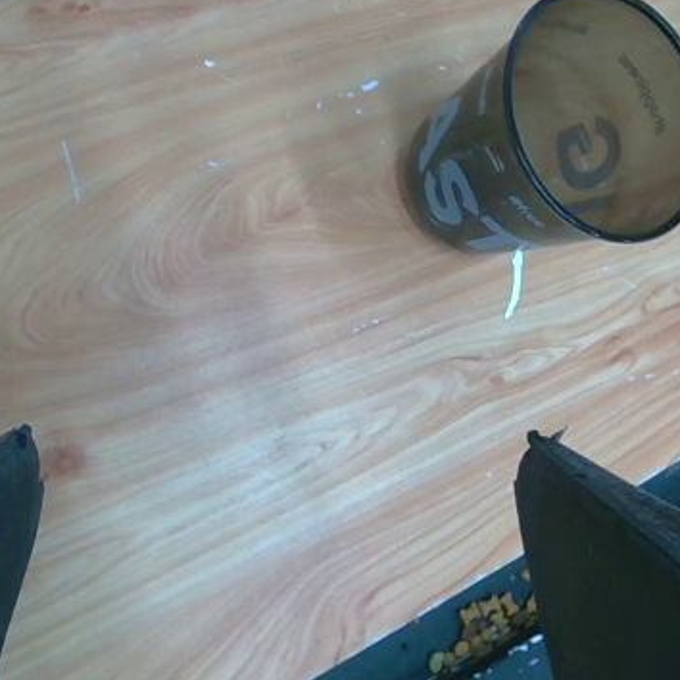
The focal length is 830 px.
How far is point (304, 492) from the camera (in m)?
0.33
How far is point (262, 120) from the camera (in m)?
0.33
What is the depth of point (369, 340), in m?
0.34
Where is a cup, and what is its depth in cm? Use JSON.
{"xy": [561, 152], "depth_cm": 34.9}
